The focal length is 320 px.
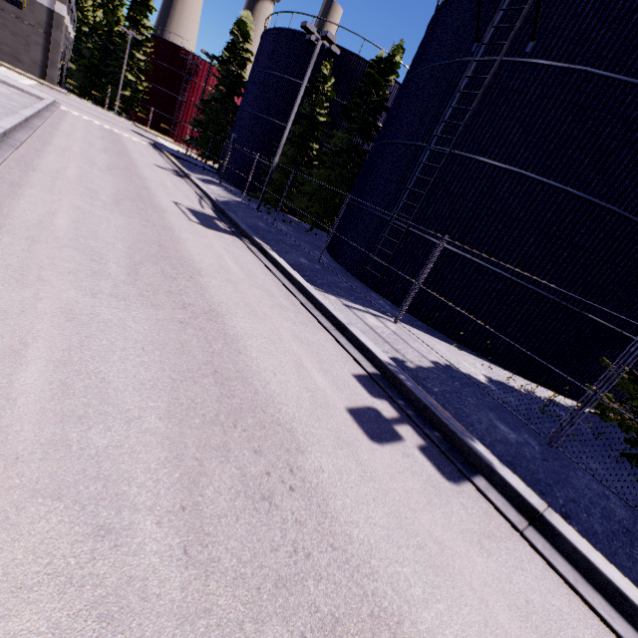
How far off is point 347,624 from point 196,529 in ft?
4.55

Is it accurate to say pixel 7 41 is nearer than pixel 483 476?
No

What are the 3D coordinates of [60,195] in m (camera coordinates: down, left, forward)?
(-3.06, 6.42, 7.92)

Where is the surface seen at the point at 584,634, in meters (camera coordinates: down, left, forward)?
(3.30, -2.78, 3.34)

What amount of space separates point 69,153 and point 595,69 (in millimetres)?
18260

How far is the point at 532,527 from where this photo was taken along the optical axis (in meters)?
4.41

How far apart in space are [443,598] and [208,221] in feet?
41.7

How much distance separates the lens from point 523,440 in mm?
6855

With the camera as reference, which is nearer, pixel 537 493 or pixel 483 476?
pixel 483 476

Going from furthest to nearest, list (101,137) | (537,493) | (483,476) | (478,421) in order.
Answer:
1. (101,137)
2. (478,421)
3. (537,493)
4. (483,476)

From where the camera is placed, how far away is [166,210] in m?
11.2

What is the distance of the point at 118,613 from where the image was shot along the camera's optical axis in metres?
1.99

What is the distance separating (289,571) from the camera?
8.63 feet

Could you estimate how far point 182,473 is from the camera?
9.77ft

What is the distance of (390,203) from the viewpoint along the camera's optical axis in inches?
547

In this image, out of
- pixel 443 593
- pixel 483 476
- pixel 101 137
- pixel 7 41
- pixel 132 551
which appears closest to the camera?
pixel 132 551

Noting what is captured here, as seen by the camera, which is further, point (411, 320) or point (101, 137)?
point (101, 137)

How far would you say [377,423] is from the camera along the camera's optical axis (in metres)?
5.15

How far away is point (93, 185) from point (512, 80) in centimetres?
1411

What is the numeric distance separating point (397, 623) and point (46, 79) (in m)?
58.7

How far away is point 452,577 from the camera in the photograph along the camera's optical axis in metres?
3.25

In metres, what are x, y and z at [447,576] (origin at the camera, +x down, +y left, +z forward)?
(2.61, -1.30, 3.23)

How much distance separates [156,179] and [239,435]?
52.0ft
